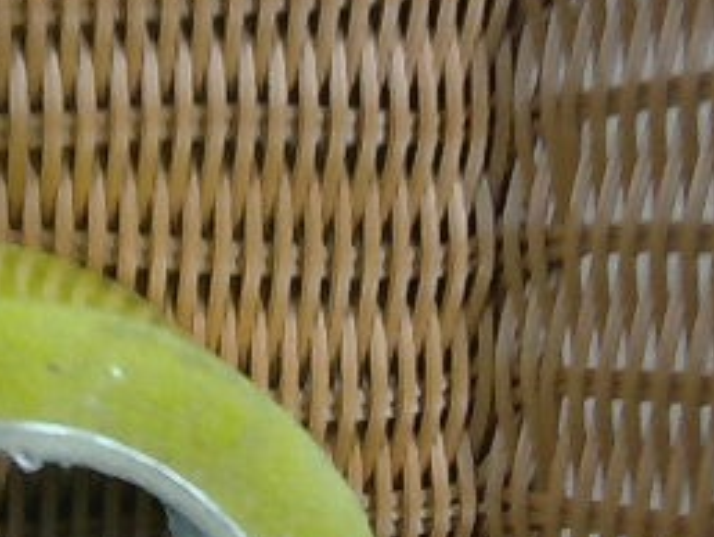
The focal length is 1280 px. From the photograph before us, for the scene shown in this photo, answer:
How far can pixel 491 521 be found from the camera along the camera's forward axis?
23.9cm

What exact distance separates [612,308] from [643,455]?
24mm

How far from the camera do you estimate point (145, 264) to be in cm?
20.9

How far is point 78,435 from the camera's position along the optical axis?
0.169 metres

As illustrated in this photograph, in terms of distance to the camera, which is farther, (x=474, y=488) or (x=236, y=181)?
(x=474, y=488)

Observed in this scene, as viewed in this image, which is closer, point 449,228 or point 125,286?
point 125,286

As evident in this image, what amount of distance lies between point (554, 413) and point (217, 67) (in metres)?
0.082

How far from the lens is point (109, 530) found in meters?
0.217

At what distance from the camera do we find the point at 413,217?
226 mm

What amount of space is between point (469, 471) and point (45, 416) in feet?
0.310

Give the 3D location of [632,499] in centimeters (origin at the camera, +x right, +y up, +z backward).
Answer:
(4.4, -3.7, -21.8)

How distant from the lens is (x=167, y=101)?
0.207 meters

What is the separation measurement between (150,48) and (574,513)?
0.345 feet

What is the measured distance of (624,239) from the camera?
21.5 centimetres

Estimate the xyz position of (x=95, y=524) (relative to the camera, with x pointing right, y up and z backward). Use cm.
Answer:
(-4.4, -4.3, -21.6)

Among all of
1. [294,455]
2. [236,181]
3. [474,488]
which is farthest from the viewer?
[474,488]

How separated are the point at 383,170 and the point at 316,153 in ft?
0.040

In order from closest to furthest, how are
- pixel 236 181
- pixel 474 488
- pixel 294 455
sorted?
1. pixel 294 455
2. pixel 236 181
3. pixel 474 488

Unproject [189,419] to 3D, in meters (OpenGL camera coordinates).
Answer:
(-0.023, -0.020, -0.175)

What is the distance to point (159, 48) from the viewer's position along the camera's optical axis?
0.203 metres

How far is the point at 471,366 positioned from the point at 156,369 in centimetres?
7.9

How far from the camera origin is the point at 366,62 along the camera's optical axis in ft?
0.712
